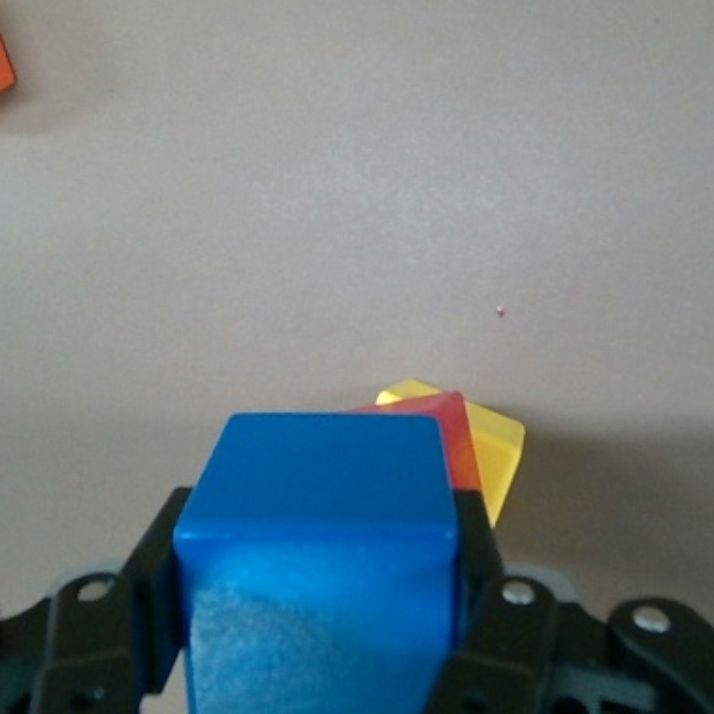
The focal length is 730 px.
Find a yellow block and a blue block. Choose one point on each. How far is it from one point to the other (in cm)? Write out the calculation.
Yellow block: at (498, 436), depth ≈ 25.5 cm
Blue block: at (319, 526), depth ≈ 12.5 cm
Difference across the image ≈ 5.4 cm
Depth difference = 25.5 - 12.5 = 13.0 cm
Total distance = sqrt(difference across the image^2 + depth difference^2) = sqrt(5.4^2 + 13.0^2) = 14.1 cm
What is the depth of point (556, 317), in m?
0.279
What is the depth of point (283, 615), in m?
0.125
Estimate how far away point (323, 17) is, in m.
0.305
